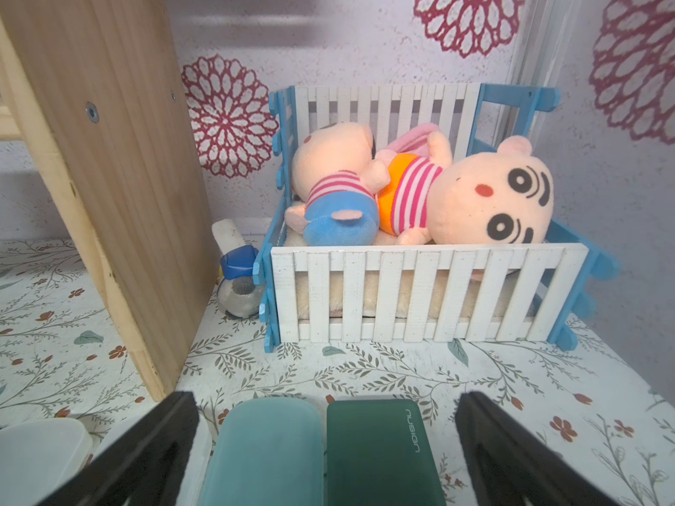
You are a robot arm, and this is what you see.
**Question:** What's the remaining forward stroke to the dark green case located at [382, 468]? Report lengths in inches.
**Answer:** 1.5 in

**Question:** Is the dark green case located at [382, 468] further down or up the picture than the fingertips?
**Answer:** down

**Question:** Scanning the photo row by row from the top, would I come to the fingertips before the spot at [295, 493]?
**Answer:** yes

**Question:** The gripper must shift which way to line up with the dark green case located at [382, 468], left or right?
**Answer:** right

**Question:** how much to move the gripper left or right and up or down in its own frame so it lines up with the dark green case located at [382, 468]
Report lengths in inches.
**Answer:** 1.3 in right; 4.2 in down

